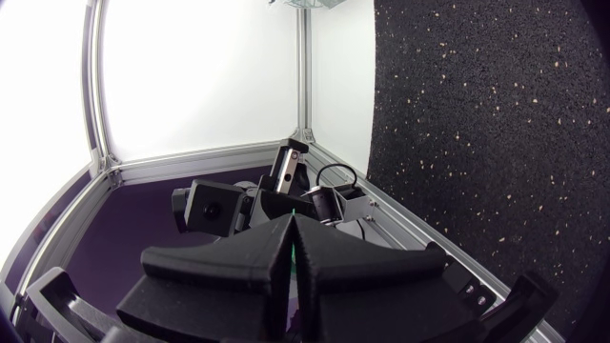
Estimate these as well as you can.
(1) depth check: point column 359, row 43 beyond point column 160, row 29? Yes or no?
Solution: no
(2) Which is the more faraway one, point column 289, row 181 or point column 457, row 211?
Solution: point column 457, row 211
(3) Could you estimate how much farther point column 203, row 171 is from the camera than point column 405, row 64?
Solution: roughly 14.7 inches
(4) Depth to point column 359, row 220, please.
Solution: roughly 21.4 inches
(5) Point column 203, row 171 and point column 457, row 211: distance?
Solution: roughly 27.8 inches
